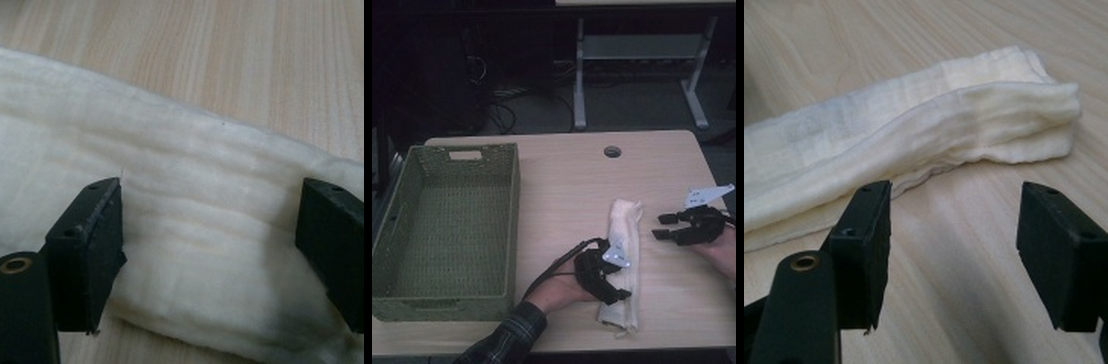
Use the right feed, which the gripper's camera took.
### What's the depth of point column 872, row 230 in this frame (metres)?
0.071

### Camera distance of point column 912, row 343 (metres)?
0.117

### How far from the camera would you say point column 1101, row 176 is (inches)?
5.9

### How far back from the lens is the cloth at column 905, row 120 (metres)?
0.146

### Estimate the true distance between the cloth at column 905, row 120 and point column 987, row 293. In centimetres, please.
7.9

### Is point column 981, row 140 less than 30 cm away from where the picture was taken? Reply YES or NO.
YES.

